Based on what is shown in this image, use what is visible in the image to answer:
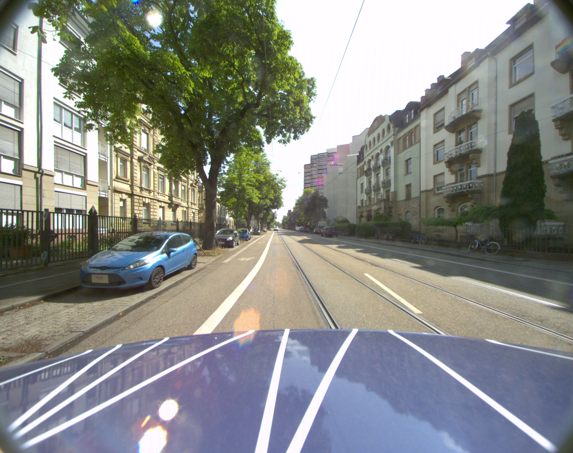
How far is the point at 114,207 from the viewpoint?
57.3 feet

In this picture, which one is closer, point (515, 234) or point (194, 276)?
point (194, 276)

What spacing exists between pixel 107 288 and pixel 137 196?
772 inches

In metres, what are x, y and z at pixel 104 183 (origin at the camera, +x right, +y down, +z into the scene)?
(-15.21, -3.71, 16.70)

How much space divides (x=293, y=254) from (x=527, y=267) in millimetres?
10324

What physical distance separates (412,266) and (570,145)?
548 inches

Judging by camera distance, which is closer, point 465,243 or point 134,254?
point 134,254

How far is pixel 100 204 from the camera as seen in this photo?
54.8 ft

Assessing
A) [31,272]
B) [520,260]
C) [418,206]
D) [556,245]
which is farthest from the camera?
[418,206]

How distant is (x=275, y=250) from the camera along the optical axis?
14133 millimetres

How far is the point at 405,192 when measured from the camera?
28.0 meters

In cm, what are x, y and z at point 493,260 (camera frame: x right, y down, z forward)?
(1033, 158, 1010)

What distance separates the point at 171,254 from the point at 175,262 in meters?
0.55

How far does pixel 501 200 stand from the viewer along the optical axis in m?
11.1

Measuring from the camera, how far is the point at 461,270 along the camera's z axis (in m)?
7.83

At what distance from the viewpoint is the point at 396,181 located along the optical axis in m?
29.6

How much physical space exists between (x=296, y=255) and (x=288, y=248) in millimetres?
4047

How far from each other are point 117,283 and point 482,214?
1775 cm

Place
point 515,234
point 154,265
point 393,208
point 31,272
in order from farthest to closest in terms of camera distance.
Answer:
1. point 393,208
2. point 515,234
3. point 31,272
4. point 154,265

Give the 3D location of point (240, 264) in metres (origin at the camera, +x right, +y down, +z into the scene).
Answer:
(-2.19, 1.66, 9.33)

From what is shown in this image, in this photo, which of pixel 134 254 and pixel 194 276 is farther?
pixel 194 276

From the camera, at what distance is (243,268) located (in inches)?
332

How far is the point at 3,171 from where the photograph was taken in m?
10.5
